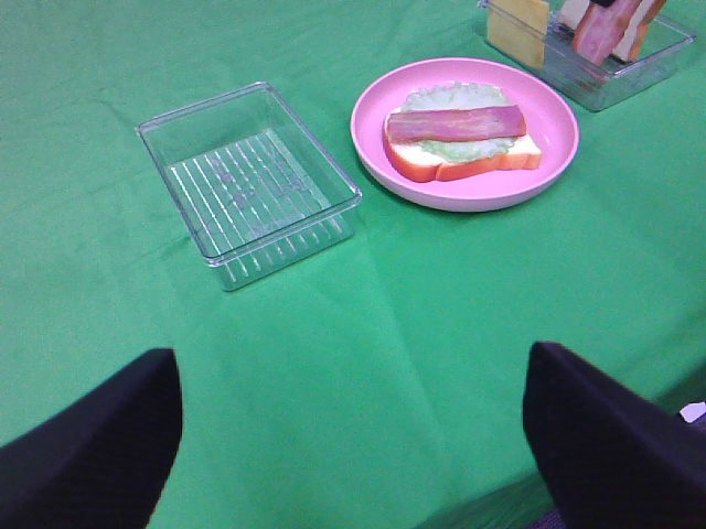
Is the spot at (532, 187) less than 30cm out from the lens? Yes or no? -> No.
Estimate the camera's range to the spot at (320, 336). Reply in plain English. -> Roughly 40.6cm from the viewpoint.
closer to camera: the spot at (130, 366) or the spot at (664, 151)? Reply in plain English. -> That would be the spot at (130, 366).
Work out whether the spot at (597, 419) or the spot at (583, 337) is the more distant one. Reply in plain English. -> The spot at (583, 337) is further.
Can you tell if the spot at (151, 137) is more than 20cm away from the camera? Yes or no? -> Yes.
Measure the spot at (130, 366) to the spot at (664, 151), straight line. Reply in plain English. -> Close to 55.4cm.
